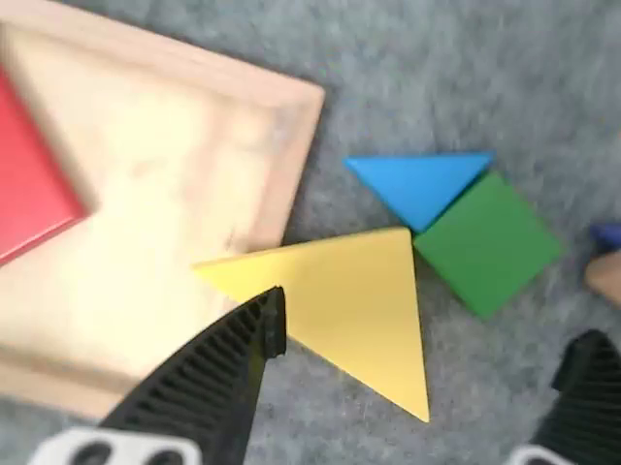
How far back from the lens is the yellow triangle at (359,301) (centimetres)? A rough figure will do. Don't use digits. fourteen centimetres
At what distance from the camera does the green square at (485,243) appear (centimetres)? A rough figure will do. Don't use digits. fourteen centimetres
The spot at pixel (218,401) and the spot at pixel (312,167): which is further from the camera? the spot at pixel (312,167)
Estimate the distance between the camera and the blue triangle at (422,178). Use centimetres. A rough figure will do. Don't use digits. fourteen centimetres
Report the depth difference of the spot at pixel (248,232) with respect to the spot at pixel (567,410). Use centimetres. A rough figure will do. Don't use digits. seven centimetres
